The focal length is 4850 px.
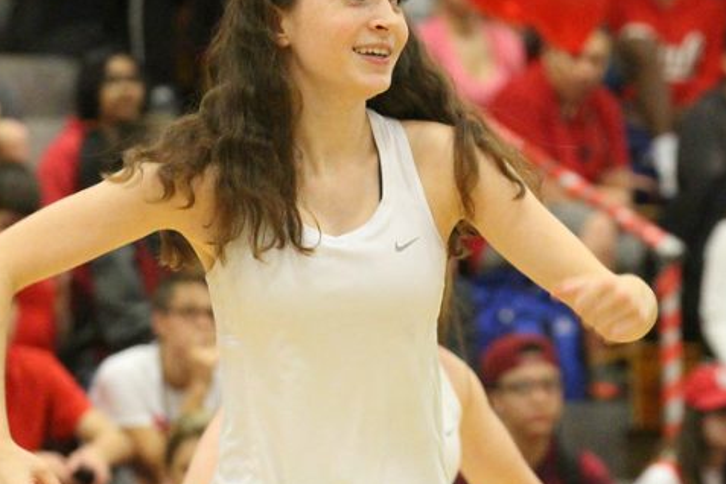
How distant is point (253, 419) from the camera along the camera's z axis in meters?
6.76

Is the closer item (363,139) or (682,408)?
(363,139)

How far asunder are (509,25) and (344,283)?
12.8 metres

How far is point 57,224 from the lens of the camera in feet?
22.0

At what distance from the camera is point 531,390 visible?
553 inches

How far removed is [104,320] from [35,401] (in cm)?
164

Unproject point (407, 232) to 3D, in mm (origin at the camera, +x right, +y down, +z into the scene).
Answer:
(61, -14, 6751)

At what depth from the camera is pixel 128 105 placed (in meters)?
17.2

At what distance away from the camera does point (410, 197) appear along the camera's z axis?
6.84m

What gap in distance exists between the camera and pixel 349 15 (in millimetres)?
6734

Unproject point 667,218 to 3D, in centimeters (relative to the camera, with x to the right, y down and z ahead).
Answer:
(111, -9, 1765)

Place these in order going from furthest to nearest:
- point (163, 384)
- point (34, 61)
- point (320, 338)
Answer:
1. point (34, 61)
2. point (163, 384)
3. point (320, 338)

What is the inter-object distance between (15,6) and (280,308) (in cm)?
1297

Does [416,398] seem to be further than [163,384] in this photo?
No

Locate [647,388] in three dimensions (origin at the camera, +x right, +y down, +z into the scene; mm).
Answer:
(985, 508, 16808)

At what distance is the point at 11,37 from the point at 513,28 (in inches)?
79.9

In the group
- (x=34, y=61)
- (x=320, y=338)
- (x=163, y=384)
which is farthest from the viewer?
(x=34, y=61)

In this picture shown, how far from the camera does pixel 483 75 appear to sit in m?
18.7

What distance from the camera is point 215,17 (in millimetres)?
19431

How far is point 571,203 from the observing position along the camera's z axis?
17.2m

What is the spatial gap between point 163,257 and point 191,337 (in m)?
7.41

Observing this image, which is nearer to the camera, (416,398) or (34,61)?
(416,398)

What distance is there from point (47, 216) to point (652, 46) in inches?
518
